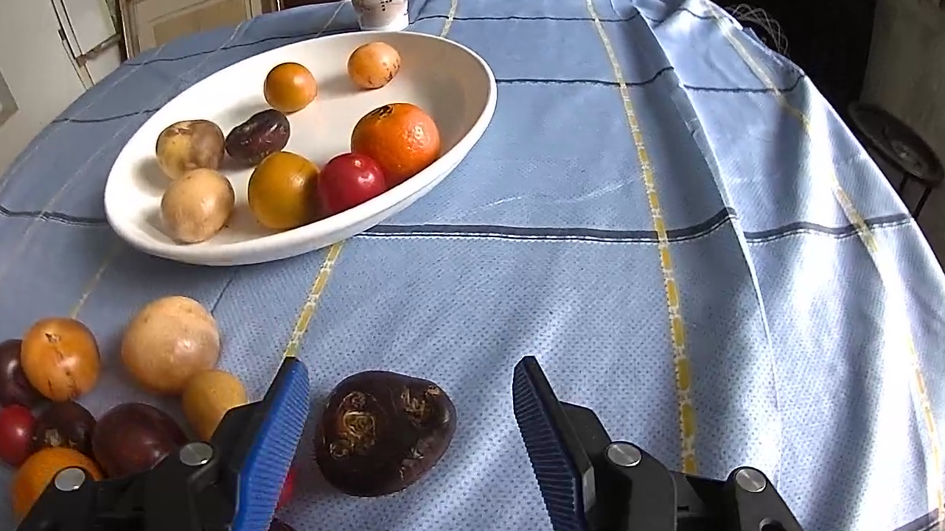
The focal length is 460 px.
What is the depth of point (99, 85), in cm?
54.0
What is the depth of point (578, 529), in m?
0.06
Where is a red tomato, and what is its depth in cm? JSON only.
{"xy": [350, 180], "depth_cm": 19.8}
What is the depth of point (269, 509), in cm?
7.9
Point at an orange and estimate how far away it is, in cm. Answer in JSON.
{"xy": [399, 136], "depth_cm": 21.0}
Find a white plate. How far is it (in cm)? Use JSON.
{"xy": [444, 76], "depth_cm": 29.9}
